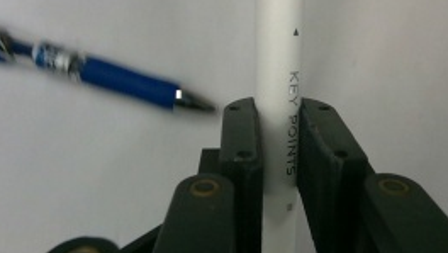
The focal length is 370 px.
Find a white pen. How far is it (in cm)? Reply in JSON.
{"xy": [280, 44], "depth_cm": 8.2}
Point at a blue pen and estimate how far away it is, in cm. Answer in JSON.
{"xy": [48, 58], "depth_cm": 14.4}
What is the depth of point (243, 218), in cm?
7.2
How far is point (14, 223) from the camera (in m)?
0.148
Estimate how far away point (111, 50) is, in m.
0.153
